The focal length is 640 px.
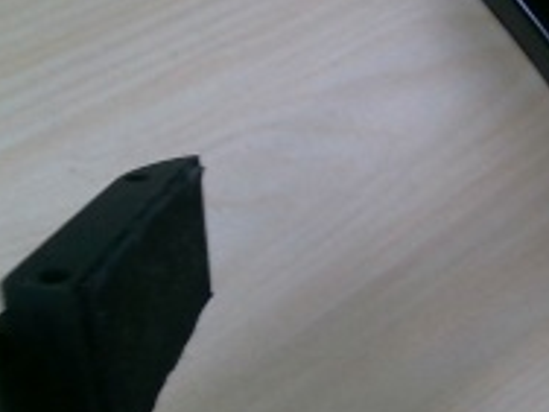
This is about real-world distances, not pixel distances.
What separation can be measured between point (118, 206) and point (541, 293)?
0.132 metres

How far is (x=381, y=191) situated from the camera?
0.189 metres

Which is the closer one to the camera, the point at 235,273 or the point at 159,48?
the point at 235,273

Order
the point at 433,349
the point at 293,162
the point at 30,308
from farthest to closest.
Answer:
1. the point at 293,162
2. the point at 433,349
3. the point at 30,308

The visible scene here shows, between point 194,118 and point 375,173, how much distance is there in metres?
0.058

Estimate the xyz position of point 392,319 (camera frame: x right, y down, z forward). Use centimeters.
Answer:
(3.4, 3.2, 17.8)

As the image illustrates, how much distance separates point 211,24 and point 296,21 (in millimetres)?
27

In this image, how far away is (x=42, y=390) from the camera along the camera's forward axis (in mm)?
78

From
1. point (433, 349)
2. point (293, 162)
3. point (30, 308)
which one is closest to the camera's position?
point (30, 308)

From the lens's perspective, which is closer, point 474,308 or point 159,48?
point 474,308

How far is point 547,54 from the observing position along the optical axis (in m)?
0.184

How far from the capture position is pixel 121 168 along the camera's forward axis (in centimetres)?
20.0

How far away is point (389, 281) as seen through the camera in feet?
0.593

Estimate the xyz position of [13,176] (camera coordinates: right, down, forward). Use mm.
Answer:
(-74, -9, 203)

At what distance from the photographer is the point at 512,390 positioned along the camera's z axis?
16.8cm

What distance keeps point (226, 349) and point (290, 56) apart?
0.303 ft

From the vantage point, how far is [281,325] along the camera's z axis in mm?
181

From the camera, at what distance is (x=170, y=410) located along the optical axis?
0.178 m

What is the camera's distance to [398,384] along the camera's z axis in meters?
0.172

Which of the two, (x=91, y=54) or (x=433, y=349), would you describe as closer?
(x=433, y=349)

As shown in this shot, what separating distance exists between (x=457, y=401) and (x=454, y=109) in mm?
89

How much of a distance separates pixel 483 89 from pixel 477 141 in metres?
0.019

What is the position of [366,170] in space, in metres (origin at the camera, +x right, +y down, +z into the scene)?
(0.028, -0.011, 0.192)
